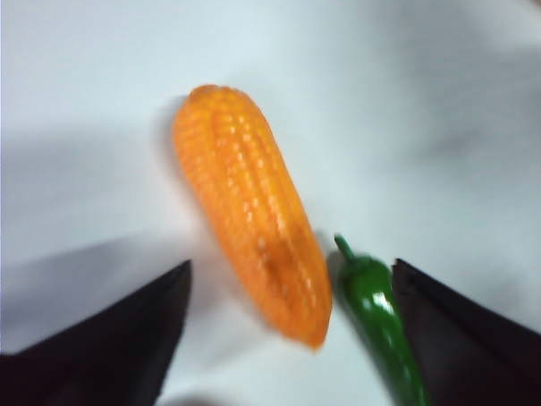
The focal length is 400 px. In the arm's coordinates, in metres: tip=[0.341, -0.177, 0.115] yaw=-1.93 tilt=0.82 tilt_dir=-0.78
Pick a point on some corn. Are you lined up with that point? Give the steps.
Corn: at (249, 245)
Going straight down, the gripper lands at: (221, 303)
Gap right in the picture ≈ 0.002 m
Gap up in the picture ≈ 0.022 m
Picture right, in the arm's axes = (cos(yaw), sin(yaw)) = (cos(-1.93), sin(-1.93)) = (-0.352, -0.936)
Picture up, in the arm's axes = (-sin(yaw), cos(yaw)) = (0.936, -0.352)
Move = gap right · picture right + gap up · picture up = 0.002 · (-0.352, -0.936) + 0.022 · (0.936, -0.352) = (0.020, -0.010) m
New position = tip + move = (0.341, -0.177) + (0.020, -0.010) = (0.361, -0.187) m
Distance to move = √(0.020² + (-0.010)²) = 0.022 m
Lined up (within 0.02 m)? 0.022 ≥ 0.02, so no
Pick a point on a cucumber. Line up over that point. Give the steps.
Cucumber: at (379, 321)
Going straight down, the gripper lands at: (221, 303)
Gap right in the picture ≈ 0.074 m
Gap up in the picture ≈ -0.010 m
Picture right, in the arm's axes = (cos(yaw), sin(yaw)) = (cos(-1.93), sin(-1.93)) = (-0.352, -0.936)
Picture up, in the arm's axes = (-sin(yaw), cos(yaw)) = (0.936, -0.352)
Move = gap right · picture right + gap up · picture up = 0.074 · (-0.352, -0.936) + (-0.010) · (0.936, -0.352) = (-0.035, -0.066) m
New position = tip + move = (0.341, -0.177) + (-0.035, -0.066) = (0.306, -0.243) m
Distance to move = √((-0.035)² + (-0.066)²) = 0.075 m
Lined up before the move (within 0.02 m)? 0.075 ≥ 0.02, so no
